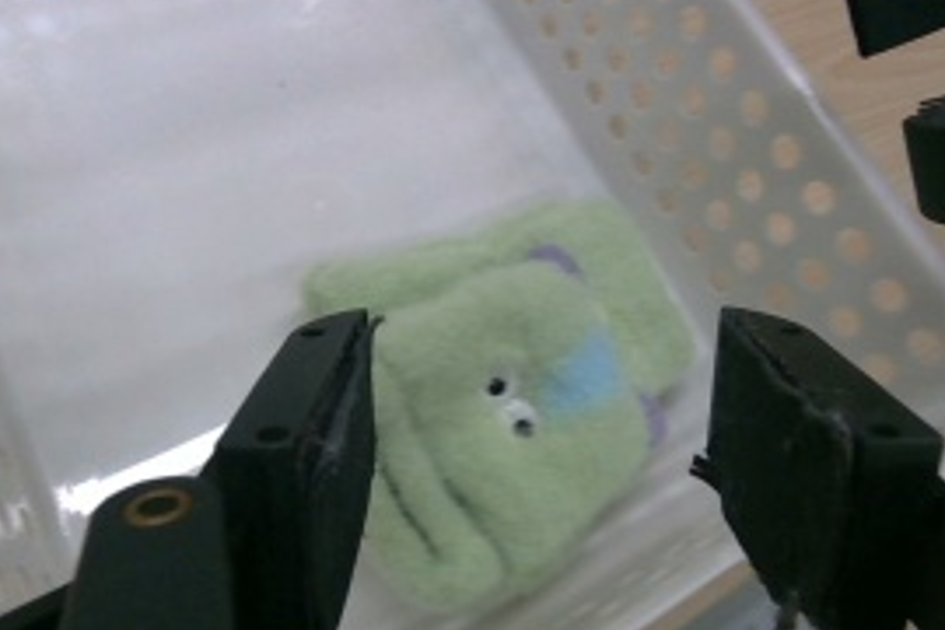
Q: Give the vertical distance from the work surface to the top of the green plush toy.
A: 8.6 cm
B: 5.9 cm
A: B
